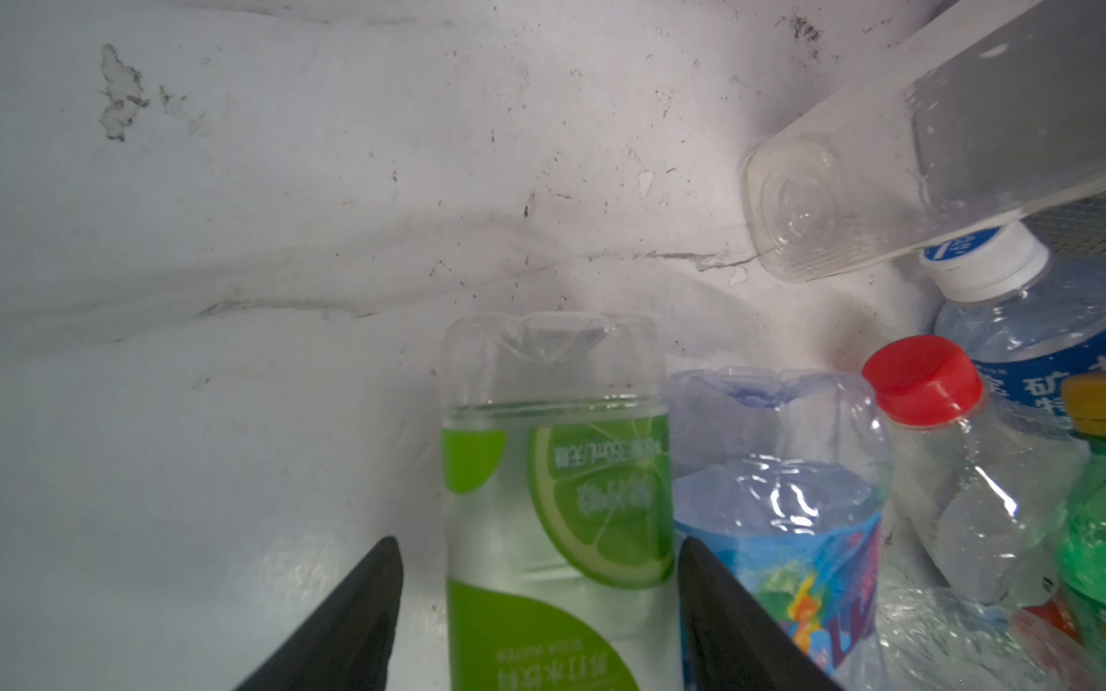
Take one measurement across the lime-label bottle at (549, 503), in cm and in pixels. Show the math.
Actual size ~ 5.3 cm
Opposite edges: (447, 507), (671, 499)
Size in the image = sqrt((671 - 447)**2 + (507 - 499)**2) = 224 px
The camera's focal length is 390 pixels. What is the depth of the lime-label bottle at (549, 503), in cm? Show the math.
Distance from the camera = focal length * actual size / size in the image = 390 * 5.3 / 224 = 9.2 cm
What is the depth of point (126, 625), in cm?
10.8
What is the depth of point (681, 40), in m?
0.170
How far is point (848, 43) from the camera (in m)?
0.196
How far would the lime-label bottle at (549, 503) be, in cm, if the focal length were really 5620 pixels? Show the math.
Distance from the camera = focal length * actual size / size in the image = 5620 * 5.3 / 224 = 133.0 cm
